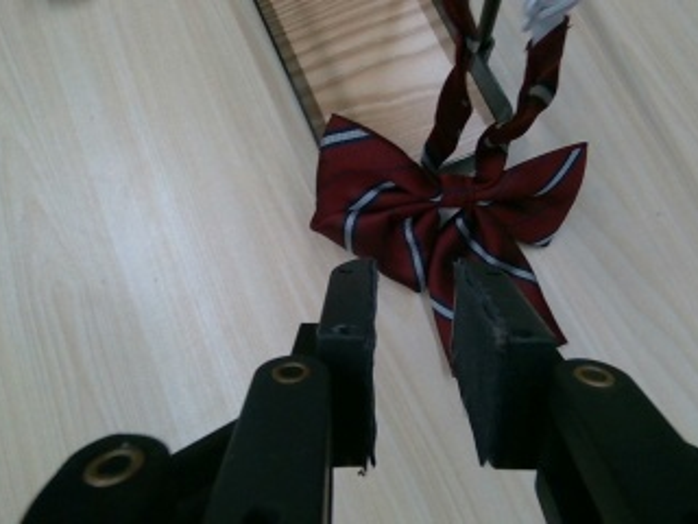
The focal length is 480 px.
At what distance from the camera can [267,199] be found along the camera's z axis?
0.26 m

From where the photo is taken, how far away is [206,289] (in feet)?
0.84

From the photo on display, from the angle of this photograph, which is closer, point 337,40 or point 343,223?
point 343,223

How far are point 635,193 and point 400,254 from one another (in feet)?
0.46

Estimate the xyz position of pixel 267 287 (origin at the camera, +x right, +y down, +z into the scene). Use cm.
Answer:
(-4.3, 1.3, 25.5)

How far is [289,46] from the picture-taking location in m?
0.27

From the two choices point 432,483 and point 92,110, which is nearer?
point 432,483

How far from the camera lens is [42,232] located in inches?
10.47

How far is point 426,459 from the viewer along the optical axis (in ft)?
0.78

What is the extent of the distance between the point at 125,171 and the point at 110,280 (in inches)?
2.44

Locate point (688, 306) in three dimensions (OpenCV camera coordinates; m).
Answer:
(0.181, 0.024, 0.244)

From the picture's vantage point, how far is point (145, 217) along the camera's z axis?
265 millimetres

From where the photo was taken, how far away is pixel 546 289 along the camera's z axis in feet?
0.82

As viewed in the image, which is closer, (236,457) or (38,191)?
(236,457)

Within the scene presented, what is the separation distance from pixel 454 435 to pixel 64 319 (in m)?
0.21

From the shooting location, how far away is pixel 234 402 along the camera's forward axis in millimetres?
245

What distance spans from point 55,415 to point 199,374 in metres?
0.08
